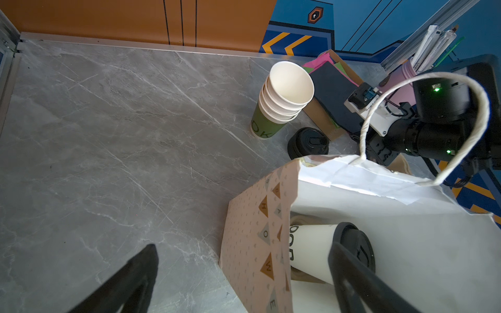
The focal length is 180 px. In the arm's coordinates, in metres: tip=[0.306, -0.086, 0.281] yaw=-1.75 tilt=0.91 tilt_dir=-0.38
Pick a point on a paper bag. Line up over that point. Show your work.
Paper bag: at (260, 216)
Going straight down, the gripper lands at: (206, 242)
Gap right in the picture ≈ 0.033 m
Gap up in the picture ≈ 0.024 m
Picture right, in the arm's axes = (cos(yaw), sin(yaw)) = (cos(-1.75), sin(-1.75)) = (-0.178, -0.984)
Picture up, in the arm's axes = (-sin(yaw), cos(yaw)) = (0.984, -0.178)
Move = gap right × picture right + gap up × picture up = 0.033 × (-0.178, -0.984) + 0.024 × (0.984, -0.178) = (0.018, -0.037) m
New position = tip + move = (0.306, -0.086) + (0.018, -0.037) = (0.324, -0.123) m
Length of the move = √(0.018² + (-0.037)²) = 0.041 m
Already lined up (within 0.02 m)? 0.041 ≥ 0.02, so no
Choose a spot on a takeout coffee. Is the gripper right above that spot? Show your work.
Takeout coffee: at (312, 249)
Going straight down, the gripper lands at: (206, 242)
Gap right in the picture ≈ 0.147 m
Gap up in the picture ≈ -0.009 m
Picture right, in the arm's axes = (cos(yaw), sin(yaw)) = (cos(-1.75), sin(-1.75)) = (-0.178, -0.984)
Picture up, in the arm's axes = (-sin(yaw), cos(yaw)) = (0.984, -0.178)
Move = gap right × picture right + gap up × picture up = 0.147 × (-0.178, -0.984) + (-0.009) × (0.984, -0.178) = (-0.035, -0.143) m
New position = tip + move = (0.306, -0.086) + (-0.035, -0.143) = (0.271, -0.229) m
Length of the move = √((-0.035)² + (-0.143)²) = 0.147 m
Lined up (within 0.02 m)? 0.147 ≥ 0.02, so no
